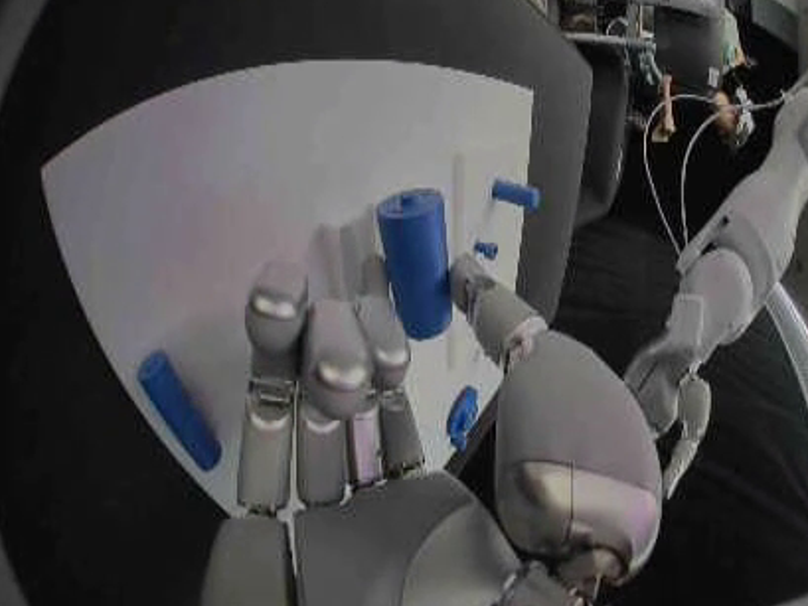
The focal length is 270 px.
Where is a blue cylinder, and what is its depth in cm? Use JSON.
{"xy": [413, 231], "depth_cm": 12.3}
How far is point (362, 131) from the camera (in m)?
0.125
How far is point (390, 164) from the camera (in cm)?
14.6
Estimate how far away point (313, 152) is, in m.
0.110
